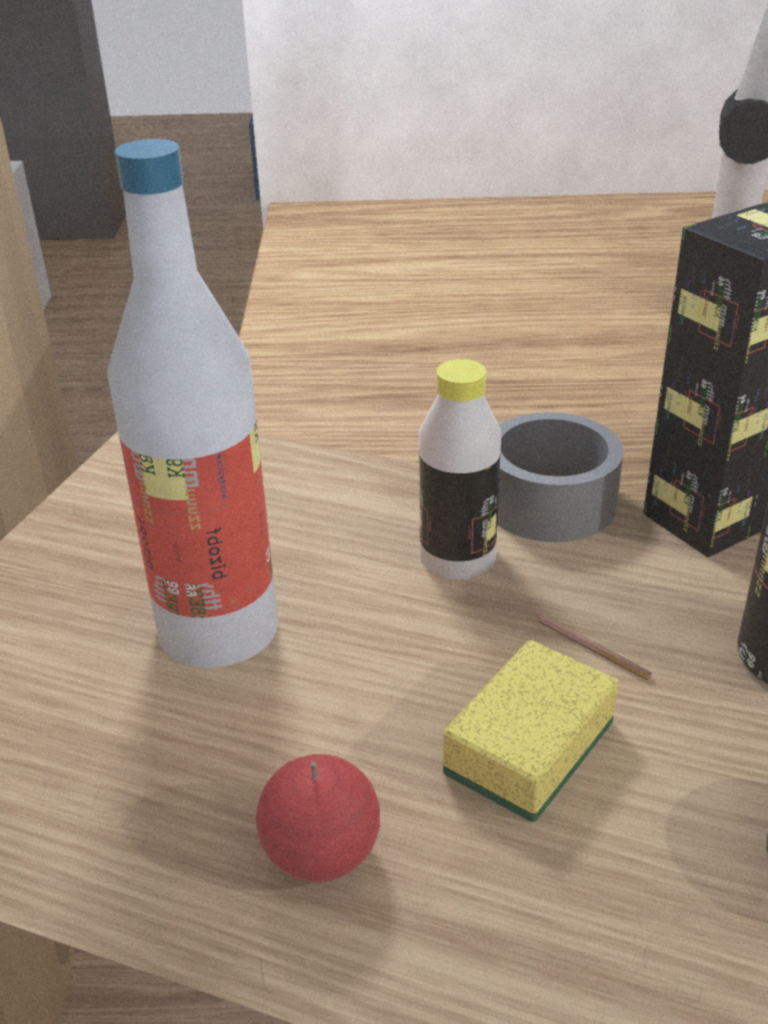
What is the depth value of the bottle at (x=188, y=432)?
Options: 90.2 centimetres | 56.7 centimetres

56.7 centimetres

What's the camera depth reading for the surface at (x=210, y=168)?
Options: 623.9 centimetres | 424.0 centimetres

424.0 centimetres

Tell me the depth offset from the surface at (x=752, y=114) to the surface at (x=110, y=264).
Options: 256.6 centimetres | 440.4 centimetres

256.6 centimetres

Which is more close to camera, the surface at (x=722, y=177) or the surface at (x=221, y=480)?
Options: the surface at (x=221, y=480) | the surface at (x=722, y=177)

the surface at (x=221, y=480)

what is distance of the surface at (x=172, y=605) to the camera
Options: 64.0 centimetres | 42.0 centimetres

64.0 centimetres

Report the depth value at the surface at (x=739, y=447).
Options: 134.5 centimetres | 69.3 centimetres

69.3 centimetres

